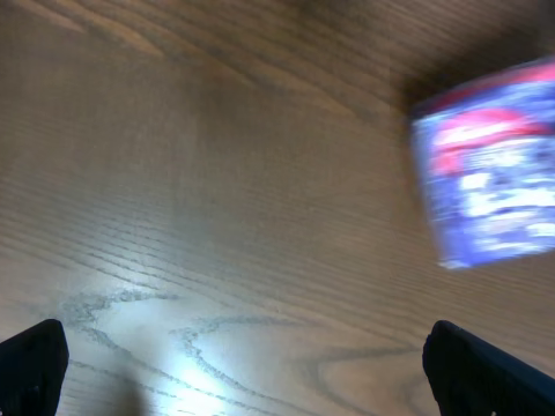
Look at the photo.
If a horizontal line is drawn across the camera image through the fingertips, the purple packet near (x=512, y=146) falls above it.
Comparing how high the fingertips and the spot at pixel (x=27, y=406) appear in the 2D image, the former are higher.
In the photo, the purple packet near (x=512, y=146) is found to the right of the gripper.
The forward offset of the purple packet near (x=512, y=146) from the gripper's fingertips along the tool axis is 18.4 cm.
